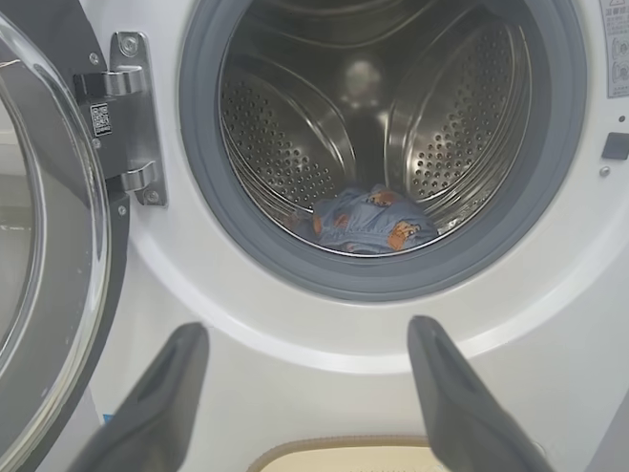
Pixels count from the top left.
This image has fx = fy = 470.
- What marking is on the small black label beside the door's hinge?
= A QR code
- Estimate depth: the steel hinge located at [129, 119]. Report lengths in inches. Digits only.
= 15.1
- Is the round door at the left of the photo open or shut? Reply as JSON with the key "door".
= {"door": "open"}
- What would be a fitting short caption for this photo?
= Laundry inside a washing machine
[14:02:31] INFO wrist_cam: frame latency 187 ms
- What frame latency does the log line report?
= 187 ms
- How far is the spot at pixel [316, 10] away from the steel hinge located at [129, 119], in inches? Digits only.
= 15.8
